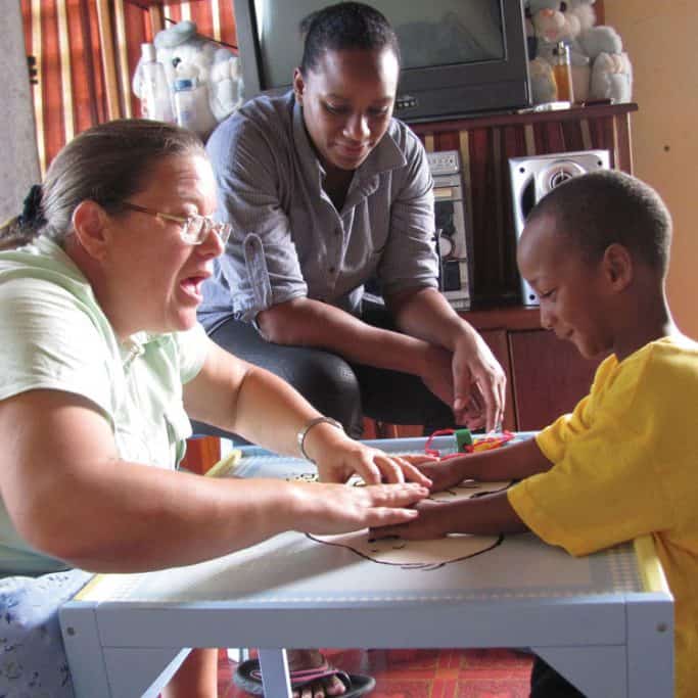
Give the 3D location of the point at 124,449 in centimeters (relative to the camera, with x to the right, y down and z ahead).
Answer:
(-26, 11, 107)

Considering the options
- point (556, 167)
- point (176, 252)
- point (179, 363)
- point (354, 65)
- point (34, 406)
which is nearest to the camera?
point (34, 406)

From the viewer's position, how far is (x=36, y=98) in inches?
144

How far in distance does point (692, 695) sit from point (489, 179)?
2088 millimetres

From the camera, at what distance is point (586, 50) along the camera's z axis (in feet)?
9.53

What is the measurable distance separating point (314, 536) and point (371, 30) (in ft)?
3.51

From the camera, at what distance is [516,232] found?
9.11ft

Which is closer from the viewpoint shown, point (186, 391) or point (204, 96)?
point (186, 391)

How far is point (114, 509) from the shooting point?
81cm

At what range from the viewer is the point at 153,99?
9.98 feet

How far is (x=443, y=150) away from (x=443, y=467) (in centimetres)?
179

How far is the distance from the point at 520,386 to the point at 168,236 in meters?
1.76

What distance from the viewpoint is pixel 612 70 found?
284 centimetres

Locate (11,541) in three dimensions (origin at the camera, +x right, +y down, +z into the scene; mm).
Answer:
(-350, 200, 973)

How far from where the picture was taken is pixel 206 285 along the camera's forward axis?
1.98 meters

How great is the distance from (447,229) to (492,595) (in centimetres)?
196

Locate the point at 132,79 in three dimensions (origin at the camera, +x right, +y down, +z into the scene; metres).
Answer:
(-0.83, -1.03, 3.59)

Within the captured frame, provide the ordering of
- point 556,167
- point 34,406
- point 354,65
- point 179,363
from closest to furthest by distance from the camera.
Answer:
point 34,406 → point 179,363 → point 354,65 → point 556,167

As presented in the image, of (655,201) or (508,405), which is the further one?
(508,405)

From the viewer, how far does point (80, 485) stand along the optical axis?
0.80 meters

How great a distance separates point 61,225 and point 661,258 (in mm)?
721

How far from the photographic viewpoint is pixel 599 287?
3.75 feet

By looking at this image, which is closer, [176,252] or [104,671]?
[104,671]
